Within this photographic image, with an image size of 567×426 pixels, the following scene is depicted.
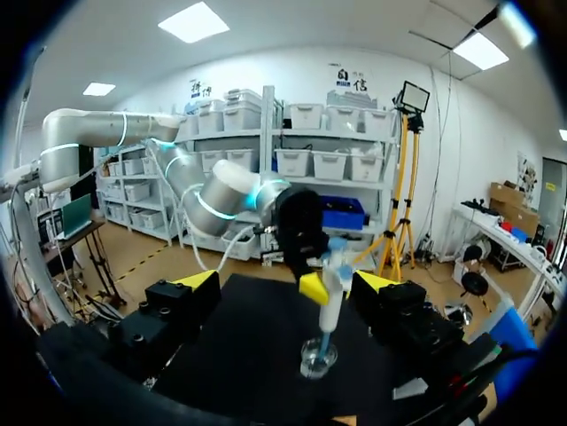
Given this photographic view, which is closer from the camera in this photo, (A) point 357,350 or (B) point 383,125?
(A) point 357,350

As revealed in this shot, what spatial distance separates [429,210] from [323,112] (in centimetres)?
178.0

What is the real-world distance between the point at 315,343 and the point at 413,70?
9.153ft

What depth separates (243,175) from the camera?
14.57 inches

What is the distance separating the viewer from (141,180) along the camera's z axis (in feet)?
8.411

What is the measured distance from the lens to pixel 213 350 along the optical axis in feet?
1.006

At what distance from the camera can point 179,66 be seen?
6.141ft

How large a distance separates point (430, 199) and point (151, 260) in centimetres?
352.2

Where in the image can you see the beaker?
[318,358]

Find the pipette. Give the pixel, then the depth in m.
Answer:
[330,303], 0.188 m

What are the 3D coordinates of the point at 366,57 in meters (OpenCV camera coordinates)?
(0.965, -1.823, 1.577)

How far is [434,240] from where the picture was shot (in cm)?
197.7

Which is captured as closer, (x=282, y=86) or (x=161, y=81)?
(x=282, y=86)

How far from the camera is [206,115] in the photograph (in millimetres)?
1626

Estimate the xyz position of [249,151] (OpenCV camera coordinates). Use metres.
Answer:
(-0.352, -0.518, 1.666)

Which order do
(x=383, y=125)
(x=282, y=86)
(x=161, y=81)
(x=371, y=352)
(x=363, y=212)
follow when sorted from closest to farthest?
(x=371, y=352), (x=383, y=125), (x=363, y=212), (x=282, y=86), (x=161, y=81)

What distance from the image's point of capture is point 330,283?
0.181 metres

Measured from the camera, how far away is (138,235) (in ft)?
7.500

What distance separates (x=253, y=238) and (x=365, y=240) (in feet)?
3.919
